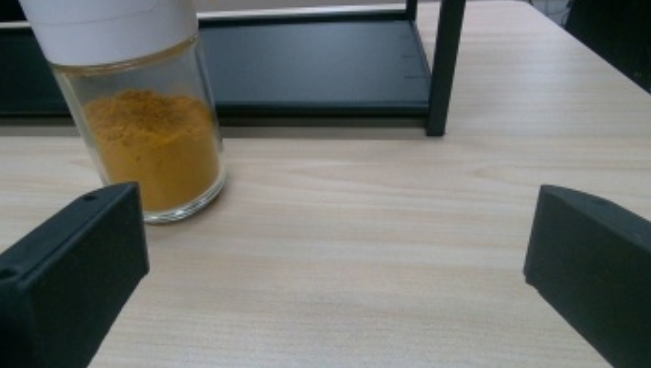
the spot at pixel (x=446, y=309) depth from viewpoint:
5.8 inches
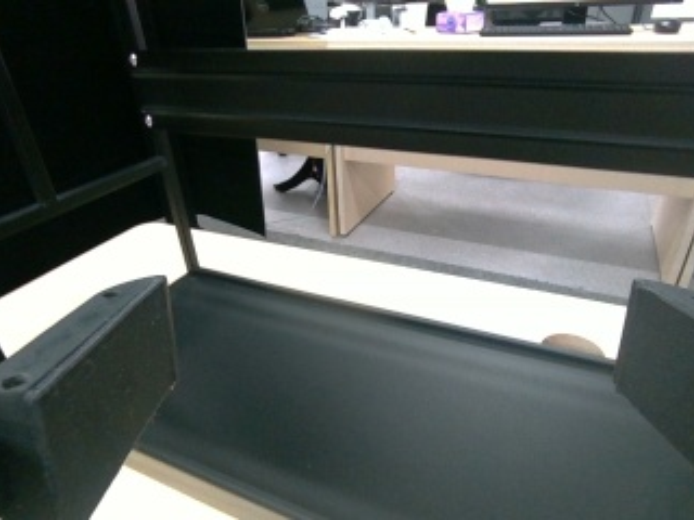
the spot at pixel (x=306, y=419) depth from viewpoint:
11.5 inches
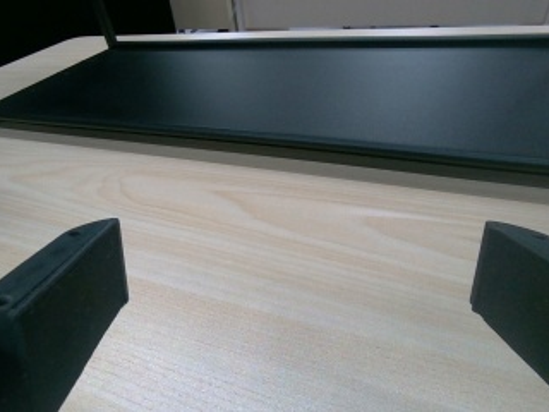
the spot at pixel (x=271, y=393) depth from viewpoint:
5.4 inches
